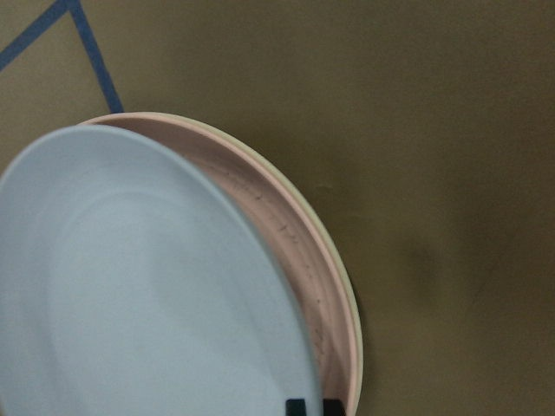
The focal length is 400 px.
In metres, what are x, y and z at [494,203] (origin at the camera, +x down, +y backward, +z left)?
(-0.001, -0.170, -0.092)

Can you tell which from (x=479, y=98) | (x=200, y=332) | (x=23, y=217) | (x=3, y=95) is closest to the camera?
(x=479, y=98)

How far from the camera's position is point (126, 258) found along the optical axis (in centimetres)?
20.1

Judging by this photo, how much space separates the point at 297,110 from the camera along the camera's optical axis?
19.6cm

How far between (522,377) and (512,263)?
0.052 metres

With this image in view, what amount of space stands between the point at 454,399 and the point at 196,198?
0.154 meters

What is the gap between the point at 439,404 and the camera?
192mm

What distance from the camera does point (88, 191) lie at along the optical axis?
197mm

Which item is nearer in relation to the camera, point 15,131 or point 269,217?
point 269,217

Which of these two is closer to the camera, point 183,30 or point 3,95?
point 183,30

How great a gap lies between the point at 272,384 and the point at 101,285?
0.103 meters

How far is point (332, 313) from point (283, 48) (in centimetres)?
12.8

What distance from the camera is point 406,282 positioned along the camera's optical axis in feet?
0.618

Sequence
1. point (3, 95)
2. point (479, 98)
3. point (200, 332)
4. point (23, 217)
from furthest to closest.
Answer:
point (3, 95)
point (23, 217)
point (200, 332)
point (479, 98)

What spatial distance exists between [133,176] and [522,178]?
0.169 metres

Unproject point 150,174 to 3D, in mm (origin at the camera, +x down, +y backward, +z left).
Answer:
(-15, -182, 58)

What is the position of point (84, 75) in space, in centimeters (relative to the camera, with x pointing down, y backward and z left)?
(-8.0, -24.5, 11.8)

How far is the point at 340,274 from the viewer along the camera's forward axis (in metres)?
0.166

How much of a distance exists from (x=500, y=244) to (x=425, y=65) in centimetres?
8.3

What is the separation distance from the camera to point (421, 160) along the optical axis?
178 millimetres

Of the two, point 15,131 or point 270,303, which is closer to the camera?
point 270,303

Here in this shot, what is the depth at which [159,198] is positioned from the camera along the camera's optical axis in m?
0.185

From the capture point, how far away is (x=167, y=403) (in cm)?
20.0
